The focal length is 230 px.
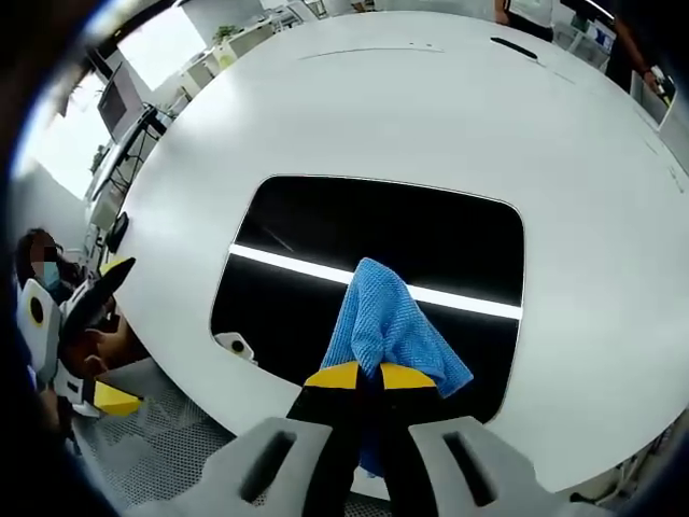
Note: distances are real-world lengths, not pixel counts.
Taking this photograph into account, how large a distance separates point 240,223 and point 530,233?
0.804ft

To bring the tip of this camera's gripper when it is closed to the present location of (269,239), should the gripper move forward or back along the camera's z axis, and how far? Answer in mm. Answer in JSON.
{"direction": "forward", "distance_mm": 46}

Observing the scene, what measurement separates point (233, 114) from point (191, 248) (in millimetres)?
260

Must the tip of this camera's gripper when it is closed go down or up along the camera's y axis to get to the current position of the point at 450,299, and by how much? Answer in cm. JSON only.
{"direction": "up", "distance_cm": 3.1}

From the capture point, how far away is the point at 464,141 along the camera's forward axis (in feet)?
0.565

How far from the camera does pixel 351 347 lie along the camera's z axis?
0.107m

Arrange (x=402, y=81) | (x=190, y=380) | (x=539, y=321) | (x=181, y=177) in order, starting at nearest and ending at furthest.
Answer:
(x=539, y=321)
(x=190, y=380)
(x=402, y=81)
(x=181, y=177)

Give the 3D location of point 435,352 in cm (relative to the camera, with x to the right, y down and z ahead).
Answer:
(4.2, 4.9, 11.0)

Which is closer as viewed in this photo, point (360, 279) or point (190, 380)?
point (360, 279)

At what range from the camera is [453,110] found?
0.621 feet

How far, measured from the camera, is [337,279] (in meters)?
0.151

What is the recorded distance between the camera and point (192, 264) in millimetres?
194

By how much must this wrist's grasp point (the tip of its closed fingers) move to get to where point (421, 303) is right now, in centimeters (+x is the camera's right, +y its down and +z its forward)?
(2.8, -3.0, 0.7)

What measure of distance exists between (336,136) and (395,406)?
0.227 metres

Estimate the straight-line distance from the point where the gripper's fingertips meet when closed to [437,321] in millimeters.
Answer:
42

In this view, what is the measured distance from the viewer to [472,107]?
0.187 meters

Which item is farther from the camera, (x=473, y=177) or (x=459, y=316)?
(x=473, y=177)

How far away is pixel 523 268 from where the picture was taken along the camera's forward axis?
125mm

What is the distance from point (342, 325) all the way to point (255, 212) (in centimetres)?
13.5

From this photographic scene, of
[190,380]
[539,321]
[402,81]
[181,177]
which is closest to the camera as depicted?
[539,321]

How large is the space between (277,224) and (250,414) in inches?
6.27

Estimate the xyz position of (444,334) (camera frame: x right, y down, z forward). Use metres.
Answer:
(0.052, 0.044, 0.125)

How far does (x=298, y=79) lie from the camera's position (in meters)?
0.284

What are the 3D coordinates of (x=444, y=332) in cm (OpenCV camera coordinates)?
(5.2, 4.3, 12.6)

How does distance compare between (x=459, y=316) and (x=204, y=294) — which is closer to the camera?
(x=459, y=316)

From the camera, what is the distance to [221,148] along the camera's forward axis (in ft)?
0.836

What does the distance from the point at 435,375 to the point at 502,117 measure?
0.260 metres
